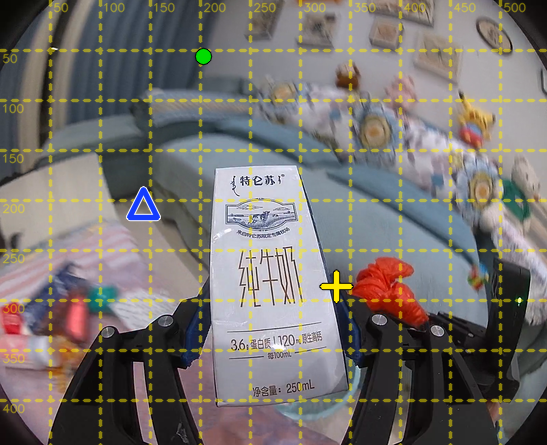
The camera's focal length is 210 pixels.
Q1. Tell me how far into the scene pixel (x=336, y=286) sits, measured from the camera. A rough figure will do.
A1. 4 inches.

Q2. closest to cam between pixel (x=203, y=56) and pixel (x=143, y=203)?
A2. Pixel (x=143, y=203).

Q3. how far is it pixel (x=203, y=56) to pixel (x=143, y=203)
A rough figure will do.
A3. 73 inches.

